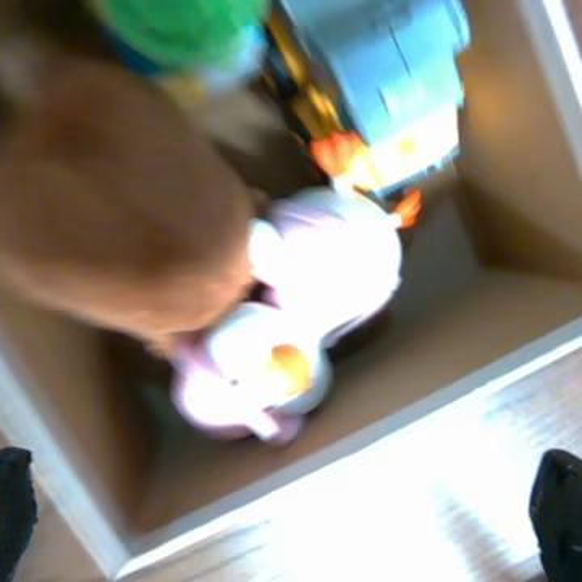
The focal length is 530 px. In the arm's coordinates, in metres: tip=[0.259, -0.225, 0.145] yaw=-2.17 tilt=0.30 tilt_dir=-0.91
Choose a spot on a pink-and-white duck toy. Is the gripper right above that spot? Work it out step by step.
Pink-and-white duck toy: at (251, 379)
Spot straight below the gripper: (248, 348)
Error right in the picture ≈ 0.001 m
Error up in the picture ≈ -0.010 m
Picture right, in the arm's axes = (cos(yaw), sin(yaw)) = (cos(-2.17), sin(-2.17)) = (-0.564, -0.826)
Picture up, in the arm's axes = (-sin(yaw), cos(yaw)) = (0.826, -0.564)
Move = error right * picture right + error up * picture up = 0.001 * (-0.564, -0.826) + (-0.010) * (0.826, -0.564) = (-0.009, 0.005) m
Target = tip + move = (0.259, -0.225) + (-0.009, 0.005) = (0.250, -0.220) m
Distance to move = sqrt((-0.009)^2 + 0.005^2) = 0.010 m
Lined up (within 0.02 m)? 0.010 < 0.02, so yes
